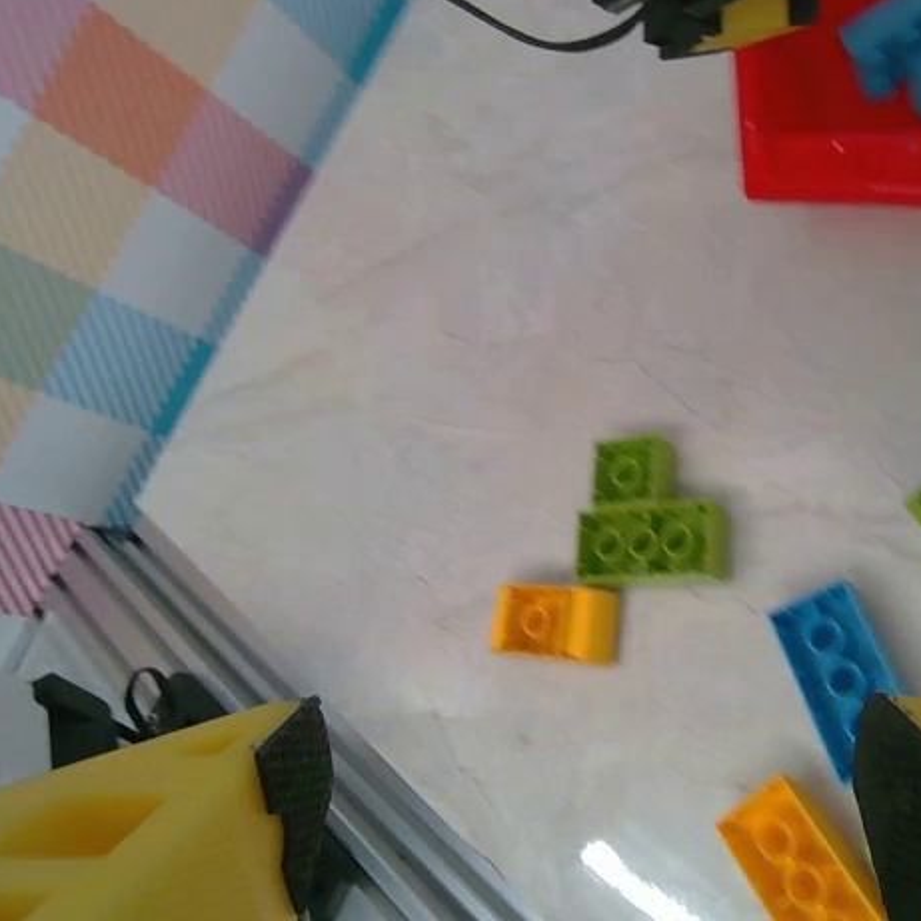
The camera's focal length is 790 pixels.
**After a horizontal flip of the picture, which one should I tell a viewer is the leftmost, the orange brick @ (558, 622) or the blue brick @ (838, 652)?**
the blue brick

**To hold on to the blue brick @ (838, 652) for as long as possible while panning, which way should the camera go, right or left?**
right

